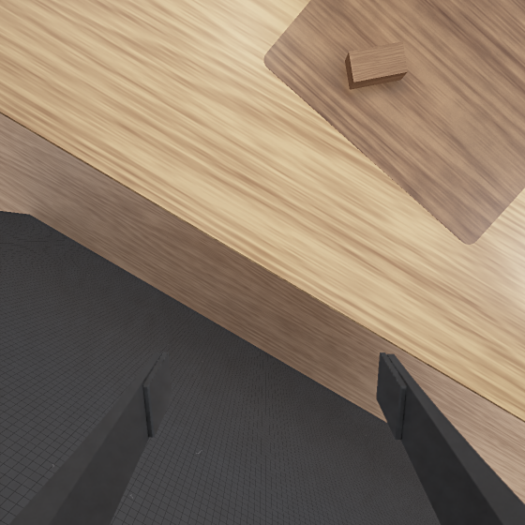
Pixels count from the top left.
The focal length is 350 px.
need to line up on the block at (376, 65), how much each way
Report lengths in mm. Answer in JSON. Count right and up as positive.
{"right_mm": 111, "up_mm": 181}
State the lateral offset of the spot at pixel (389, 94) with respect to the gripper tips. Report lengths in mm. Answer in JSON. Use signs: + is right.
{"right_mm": 132}
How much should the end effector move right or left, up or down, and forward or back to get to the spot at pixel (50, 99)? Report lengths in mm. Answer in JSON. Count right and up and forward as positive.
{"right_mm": -256, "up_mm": 150, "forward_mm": 322}
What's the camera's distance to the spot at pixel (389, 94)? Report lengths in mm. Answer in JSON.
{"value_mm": 396}
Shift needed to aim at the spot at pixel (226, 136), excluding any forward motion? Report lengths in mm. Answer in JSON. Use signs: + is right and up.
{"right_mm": -54, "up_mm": 109}
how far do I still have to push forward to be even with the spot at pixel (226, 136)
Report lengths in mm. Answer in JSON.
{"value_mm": 319}
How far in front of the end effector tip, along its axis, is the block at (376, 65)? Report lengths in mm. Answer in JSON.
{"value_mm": 316}
